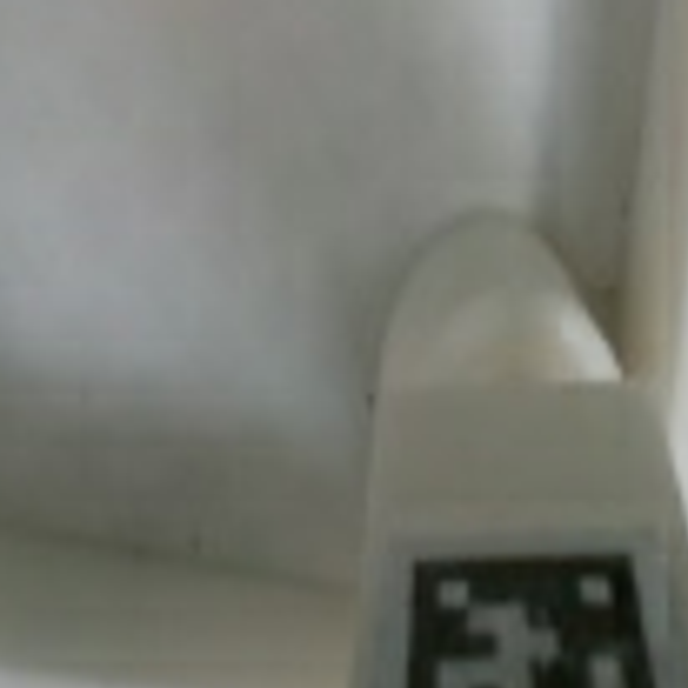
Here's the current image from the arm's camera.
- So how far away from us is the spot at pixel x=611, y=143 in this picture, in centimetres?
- 15.5 centimetres from the camera.
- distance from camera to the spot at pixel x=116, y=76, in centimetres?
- 15.0 centimetres.
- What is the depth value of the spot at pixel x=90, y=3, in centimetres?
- Depth: 14.9 centimetres.
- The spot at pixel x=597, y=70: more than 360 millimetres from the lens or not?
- no
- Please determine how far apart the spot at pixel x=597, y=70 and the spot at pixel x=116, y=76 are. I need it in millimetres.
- 69 millimetres or so.
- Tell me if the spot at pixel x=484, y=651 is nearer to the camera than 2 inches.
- no
